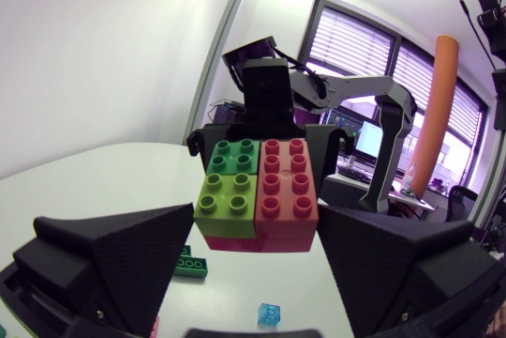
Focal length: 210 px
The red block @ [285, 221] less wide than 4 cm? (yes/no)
Yes.
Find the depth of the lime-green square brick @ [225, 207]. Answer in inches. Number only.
4.1
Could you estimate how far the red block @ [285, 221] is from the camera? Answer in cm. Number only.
9.6
